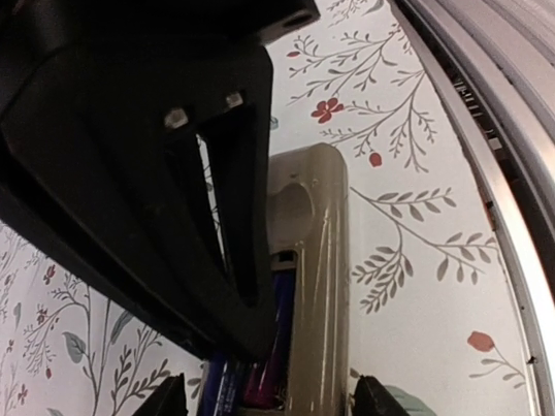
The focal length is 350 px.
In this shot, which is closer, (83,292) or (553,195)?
(553,195)

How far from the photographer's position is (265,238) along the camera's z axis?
9.3 cm

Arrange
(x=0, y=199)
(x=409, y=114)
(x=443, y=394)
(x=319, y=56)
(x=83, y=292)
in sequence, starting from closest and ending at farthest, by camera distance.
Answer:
(x=0, y=199), (x=443, y=394), (x=409, y=114), (x=83, y=292), (x=319, y=56)

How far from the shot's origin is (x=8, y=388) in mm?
176

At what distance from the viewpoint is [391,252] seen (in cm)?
12.2

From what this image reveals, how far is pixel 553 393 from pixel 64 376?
228 mm

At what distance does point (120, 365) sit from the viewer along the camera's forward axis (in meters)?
0.15

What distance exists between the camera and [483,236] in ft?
0.35

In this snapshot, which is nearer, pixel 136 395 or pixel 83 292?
pixel 136 395

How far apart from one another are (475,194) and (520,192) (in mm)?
30

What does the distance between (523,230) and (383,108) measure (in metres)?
0.09

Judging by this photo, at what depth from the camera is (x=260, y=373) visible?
0.09 m

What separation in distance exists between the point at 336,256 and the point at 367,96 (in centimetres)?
10.0

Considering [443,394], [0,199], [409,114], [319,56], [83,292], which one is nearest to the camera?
[0,199]

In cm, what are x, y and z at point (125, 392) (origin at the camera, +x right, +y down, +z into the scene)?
(-7.0, 8.5, 13.6)

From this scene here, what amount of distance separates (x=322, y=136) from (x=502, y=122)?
0.291 feet

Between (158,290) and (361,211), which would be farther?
(361,211)

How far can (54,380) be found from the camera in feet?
0.53

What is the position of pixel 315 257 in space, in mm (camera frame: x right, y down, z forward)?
(12, 16, 113)

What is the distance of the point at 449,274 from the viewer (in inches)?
4.22

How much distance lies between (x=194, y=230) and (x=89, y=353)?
149 mm

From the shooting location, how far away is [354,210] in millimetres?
140

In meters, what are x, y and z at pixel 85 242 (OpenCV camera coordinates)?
(-0.040, 0.007, 0.066)
